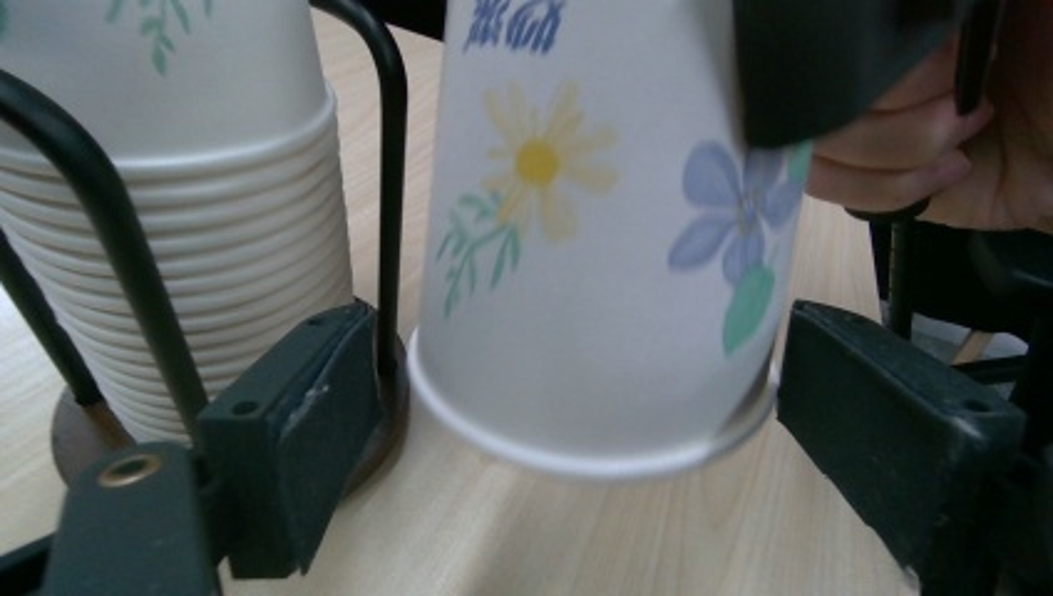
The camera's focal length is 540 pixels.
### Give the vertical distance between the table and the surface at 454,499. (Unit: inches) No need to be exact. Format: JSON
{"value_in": 0}

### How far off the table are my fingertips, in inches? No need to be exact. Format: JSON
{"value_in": 4}

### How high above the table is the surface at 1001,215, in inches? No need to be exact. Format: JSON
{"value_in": 4}

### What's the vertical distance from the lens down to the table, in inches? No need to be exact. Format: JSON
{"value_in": 7}

